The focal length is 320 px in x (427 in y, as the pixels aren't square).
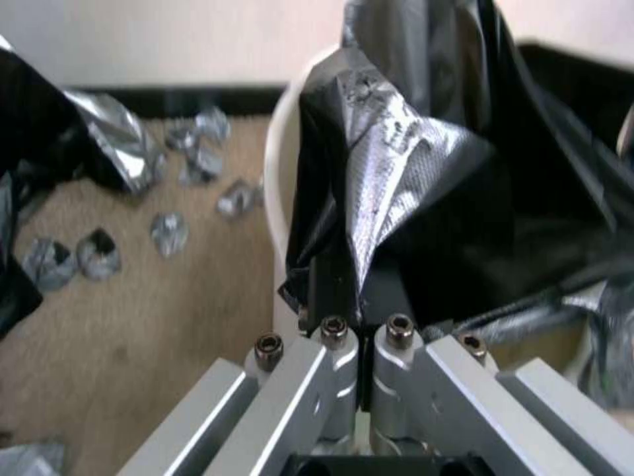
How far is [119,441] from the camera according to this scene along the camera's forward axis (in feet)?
1.162

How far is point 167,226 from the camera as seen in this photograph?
473mm

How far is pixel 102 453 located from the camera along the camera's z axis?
1.138ft

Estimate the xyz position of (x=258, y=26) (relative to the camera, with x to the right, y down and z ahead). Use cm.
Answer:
(-9.3, -24.9, 49.9)

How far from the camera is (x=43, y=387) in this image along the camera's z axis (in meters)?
0.360

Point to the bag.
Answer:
[410, 171]

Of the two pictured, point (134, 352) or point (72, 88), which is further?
point (72, 88)

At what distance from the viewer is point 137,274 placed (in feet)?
1.429

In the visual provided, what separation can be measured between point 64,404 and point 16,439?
0.145ft

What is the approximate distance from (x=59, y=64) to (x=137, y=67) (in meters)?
0.102

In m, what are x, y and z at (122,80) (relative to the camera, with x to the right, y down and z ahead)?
(-0.307, -0.186, 0.498)

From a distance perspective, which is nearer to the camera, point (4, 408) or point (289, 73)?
point (4, 408)

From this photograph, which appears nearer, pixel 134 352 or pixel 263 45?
pixel 134 352

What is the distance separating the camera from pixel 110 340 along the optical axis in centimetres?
39.5

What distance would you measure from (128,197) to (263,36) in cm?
28.0

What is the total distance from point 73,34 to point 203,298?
0.329 metres

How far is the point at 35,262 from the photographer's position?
410 mm

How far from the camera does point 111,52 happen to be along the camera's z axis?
1.530ft
